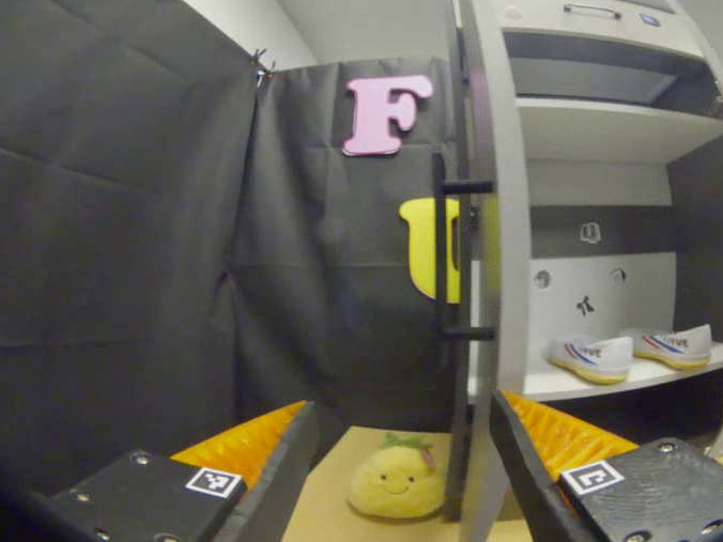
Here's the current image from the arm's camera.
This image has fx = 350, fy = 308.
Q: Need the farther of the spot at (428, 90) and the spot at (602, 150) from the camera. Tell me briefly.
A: The spot at (428, 90), by depth.
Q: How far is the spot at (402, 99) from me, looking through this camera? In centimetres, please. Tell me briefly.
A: Estimated at 96.3 centimetres.
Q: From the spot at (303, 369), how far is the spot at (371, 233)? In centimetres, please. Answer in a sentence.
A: That's roughly 51.7 centimetres.
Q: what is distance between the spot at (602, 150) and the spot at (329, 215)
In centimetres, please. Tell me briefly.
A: roughly 76.7 centimetres
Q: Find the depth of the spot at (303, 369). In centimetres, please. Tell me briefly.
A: Around 101.5 centimetres.
